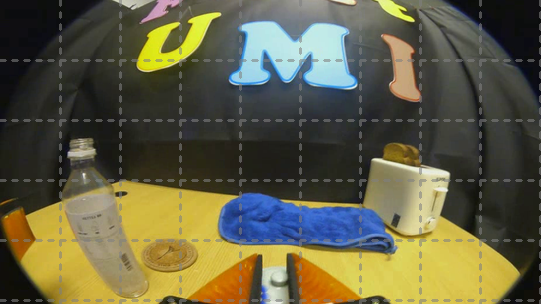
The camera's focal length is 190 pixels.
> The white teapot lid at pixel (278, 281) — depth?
98 mm
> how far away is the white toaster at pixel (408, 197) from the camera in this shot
279 mm
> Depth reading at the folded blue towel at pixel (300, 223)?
299 mm
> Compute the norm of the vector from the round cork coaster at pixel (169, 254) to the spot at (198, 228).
104 mm
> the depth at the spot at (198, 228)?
300 mm
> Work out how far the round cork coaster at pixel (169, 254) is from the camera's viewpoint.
196 mm
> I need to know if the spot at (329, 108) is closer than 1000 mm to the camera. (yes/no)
yes
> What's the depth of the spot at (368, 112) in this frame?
493 mm
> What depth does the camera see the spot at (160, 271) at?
159 mm
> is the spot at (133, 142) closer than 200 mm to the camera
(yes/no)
no
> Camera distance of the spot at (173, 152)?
530 mm
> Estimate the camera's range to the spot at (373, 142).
494 mm
